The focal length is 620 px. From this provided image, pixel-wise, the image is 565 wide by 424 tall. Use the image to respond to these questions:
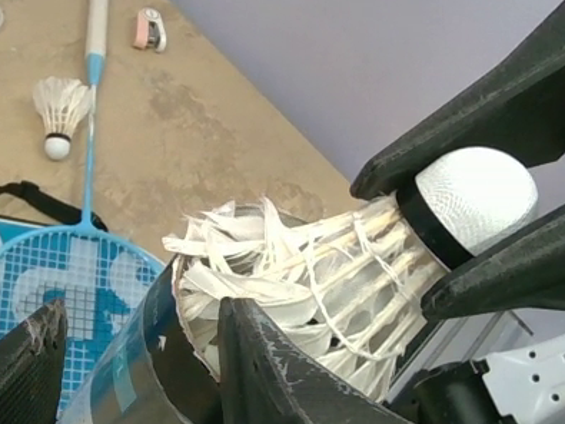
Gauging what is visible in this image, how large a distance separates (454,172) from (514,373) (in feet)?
1.399

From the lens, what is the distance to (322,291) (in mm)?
145

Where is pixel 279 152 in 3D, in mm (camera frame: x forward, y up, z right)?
(824, 79, -7)

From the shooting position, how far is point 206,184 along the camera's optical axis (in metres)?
0.725

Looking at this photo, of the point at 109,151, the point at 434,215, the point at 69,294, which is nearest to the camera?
the point at 434,215

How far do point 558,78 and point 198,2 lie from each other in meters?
0.861

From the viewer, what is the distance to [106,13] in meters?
0.784

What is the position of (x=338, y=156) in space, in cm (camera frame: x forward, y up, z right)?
(89.7, 7.8, 7.5)

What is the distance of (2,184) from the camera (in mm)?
584

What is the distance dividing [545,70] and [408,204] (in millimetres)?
41

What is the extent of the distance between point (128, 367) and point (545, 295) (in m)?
0.107

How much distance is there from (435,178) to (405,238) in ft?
0.049

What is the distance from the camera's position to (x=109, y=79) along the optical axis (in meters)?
0.746

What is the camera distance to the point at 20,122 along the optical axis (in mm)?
639

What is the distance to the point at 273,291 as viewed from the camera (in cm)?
14.6

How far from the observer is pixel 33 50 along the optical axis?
710 mm

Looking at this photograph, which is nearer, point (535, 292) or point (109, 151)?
point (535, 292)

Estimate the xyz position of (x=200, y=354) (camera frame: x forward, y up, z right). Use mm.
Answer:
(146, -34, -20)

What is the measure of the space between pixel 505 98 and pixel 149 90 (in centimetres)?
67.5

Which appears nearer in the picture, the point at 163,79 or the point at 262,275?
the point at 262,275

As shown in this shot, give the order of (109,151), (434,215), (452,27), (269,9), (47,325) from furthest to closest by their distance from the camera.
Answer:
(269,9) → (452,27) → (109,151) → (434,215) → (47,325)

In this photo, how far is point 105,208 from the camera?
2.070ft

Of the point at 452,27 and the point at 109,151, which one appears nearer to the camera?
the point at 109,151
